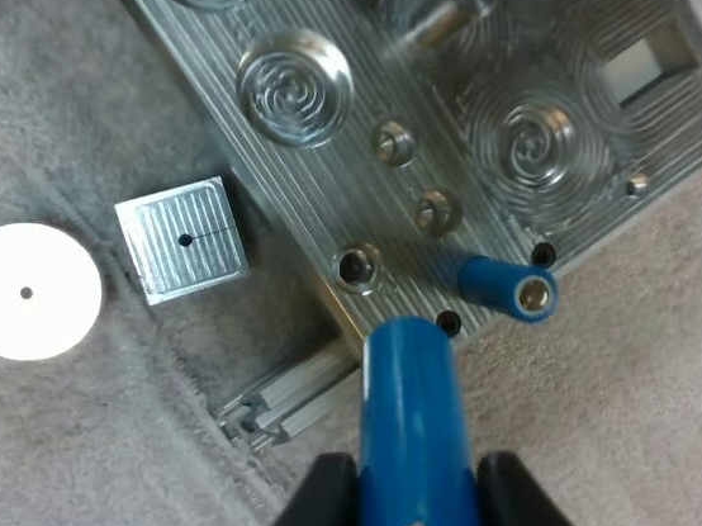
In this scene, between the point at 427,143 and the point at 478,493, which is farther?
the point at 427,143

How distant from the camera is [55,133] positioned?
0.309 m

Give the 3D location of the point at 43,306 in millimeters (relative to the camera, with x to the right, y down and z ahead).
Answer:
(-111, 16, 285)

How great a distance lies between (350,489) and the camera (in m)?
0.100

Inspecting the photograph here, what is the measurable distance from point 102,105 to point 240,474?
0.162 m

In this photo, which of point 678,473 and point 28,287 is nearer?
point 28,287

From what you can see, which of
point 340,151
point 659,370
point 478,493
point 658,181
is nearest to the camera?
point 478,493

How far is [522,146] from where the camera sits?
0.291 meters

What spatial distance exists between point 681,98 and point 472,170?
0.092 m

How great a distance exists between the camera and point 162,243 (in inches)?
11.49

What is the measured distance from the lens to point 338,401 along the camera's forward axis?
0.317 m

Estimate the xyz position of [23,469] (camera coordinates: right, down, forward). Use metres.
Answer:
(-0.131, 0.083, 0.314)

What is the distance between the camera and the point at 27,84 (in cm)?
30.7

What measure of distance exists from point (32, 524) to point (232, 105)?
7.41 inches

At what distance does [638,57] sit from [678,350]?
0.498ft

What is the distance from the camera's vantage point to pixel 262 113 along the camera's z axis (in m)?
0.272

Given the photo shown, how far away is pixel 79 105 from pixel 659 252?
26.8 cm

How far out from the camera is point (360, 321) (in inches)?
11.06

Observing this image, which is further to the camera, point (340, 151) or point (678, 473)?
point (678, 473)

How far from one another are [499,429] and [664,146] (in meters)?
0.146

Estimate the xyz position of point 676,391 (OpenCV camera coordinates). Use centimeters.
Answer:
(16.1, 6.3, 37.7)

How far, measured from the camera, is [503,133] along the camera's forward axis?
0.289 metres

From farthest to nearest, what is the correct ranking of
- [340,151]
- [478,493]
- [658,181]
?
[658,181], [340,151], [478,493]
